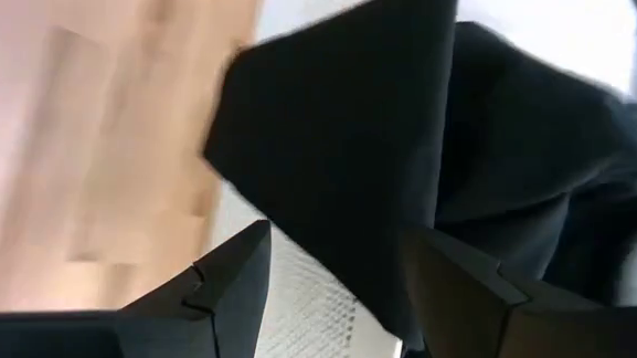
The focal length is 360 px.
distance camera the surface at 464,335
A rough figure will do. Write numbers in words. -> Seven centimetres
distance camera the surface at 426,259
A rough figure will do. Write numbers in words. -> Nine centimetres
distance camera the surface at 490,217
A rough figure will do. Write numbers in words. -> Nineteen centimetres
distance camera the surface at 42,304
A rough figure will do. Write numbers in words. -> Twenty-two centimetres
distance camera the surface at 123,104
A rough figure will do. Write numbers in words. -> Twenty-four centimetres
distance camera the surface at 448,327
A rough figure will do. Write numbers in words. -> Eight centimetres
